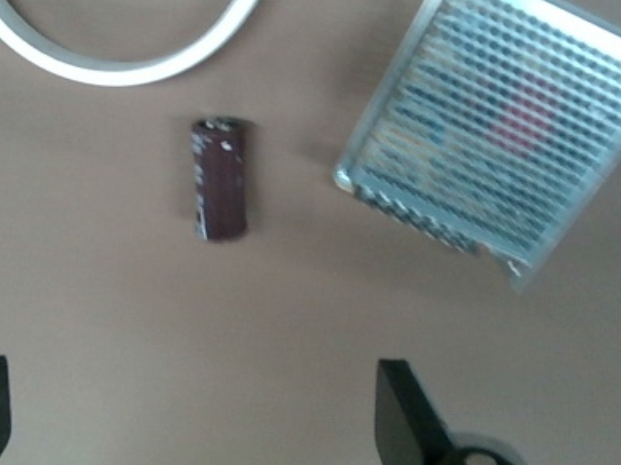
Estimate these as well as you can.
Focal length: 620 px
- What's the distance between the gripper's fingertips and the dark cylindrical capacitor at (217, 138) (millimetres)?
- about 169 mm
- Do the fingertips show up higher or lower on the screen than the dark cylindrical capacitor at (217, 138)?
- lower
